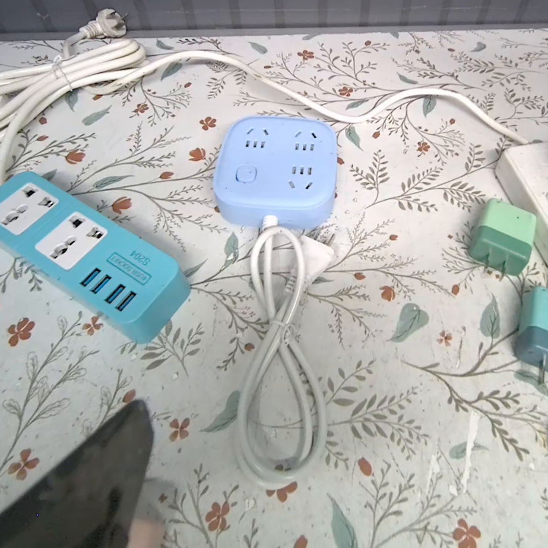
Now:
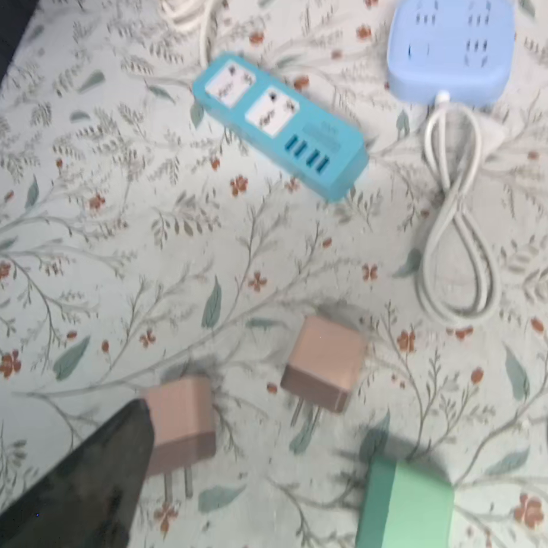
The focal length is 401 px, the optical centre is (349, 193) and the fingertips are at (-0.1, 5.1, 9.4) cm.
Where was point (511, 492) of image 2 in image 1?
out of view
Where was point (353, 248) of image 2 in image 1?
[162, 399]
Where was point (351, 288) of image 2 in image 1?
[153, 455]
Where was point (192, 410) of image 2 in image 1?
out of view
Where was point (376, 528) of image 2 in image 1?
out of view
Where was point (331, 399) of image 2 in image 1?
out of view
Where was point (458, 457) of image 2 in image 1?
out of view
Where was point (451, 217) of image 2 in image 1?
[275, 349]
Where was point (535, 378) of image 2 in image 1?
[363, 535]
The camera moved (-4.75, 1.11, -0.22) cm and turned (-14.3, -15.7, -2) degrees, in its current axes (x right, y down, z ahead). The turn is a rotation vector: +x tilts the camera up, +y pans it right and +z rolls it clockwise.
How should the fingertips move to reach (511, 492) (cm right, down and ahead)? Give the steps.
In image 1: out of view, so can't triangulate
Estimated depth ≈ 22.4 cm
Right of the camera ≈ 9.1 cm
Down from the camera ≈ 15.7 cm
From the fingertips = (right, down, depth) − fingertips = (9.1, 15.7, 22.4) − (-0.1, 5.1, 9.4) = (9.2, 10.6, 13.0) cm
Between the fingers? no
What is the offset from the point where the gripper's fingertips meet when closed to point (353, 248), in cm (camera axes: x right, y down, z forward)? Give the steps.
In image 1: (162, 399)
Lens distortion: small
Corrected for the turn = (162, 399) rotated by (14.3, 15.7, 2) degrees = (289, 270)
Shift in x = 289 − 353 = -64 px
Pixels from centre = 289 − 349 = -60 px
Depth = (focal length × move right − pixels from centre × move ahead) ÷ shift = (401 × (-4.75) − (-60) × (-0.22)) ÷ (-64) = (-1904.75 − 13.2) ÷ (-64) = -1917.95 ÷ (-64) = 30.0 cm
Right of the camera ≈ 0.3 cm
Down from the camera ≈ 3.8 cm
From the fingertips = (right, down, depth) − fingertips = (0.3, 3.8, 30.0) − (-0.1, 5.1, 9.4) = (0.4, -1.3, 20.6) cm
Between the fingers? no
